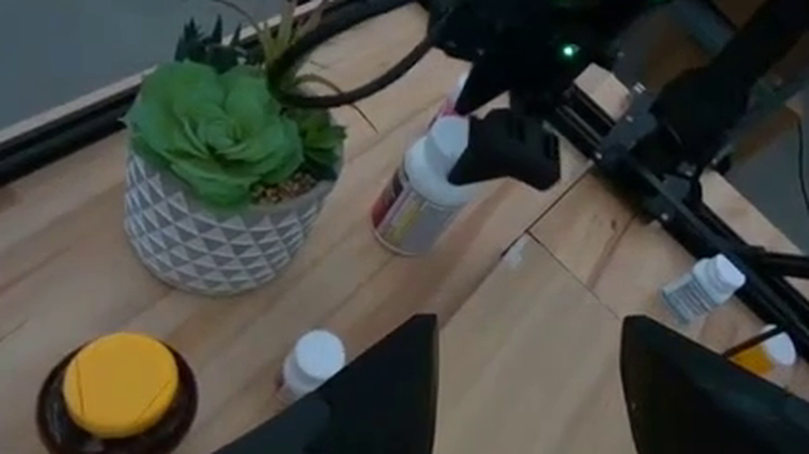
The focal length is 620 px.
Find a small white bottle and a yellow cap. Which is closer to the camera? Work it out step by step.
Small white bottle: pixel (422, 200), depth ≈ 50.4 cm
Yellow cap: pixel (119, 380), depth ≈ 28.7 cm
Compare the depths: 28.7 < 50.4
Closer to the camera: yellow cap
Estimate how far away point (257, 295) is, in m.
0.48
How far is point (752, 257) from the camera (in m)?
0.76
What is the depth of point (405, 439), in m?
0.08
